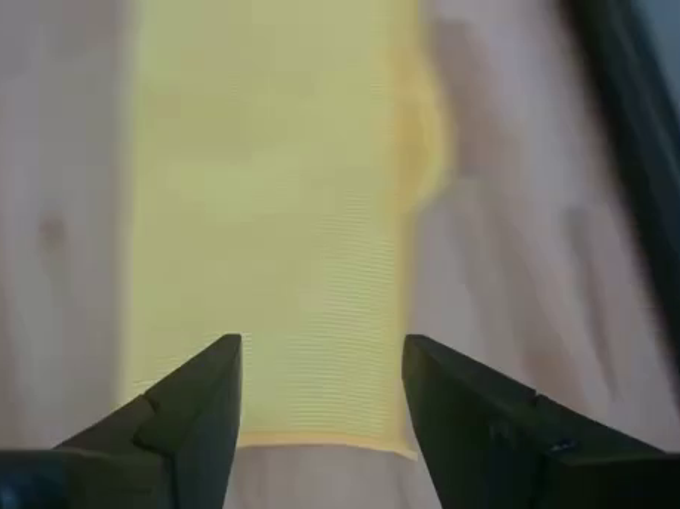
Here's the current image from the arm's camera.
The distance between the lens and the yellow towel located at 286,138 is 22.7 cm.
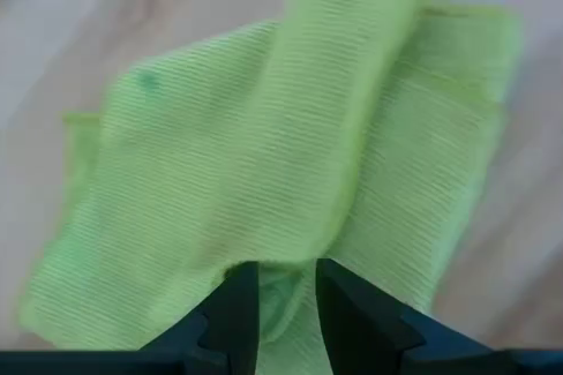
The distance between the lens and the green cloth located at 284,148 is 14.0 cm.
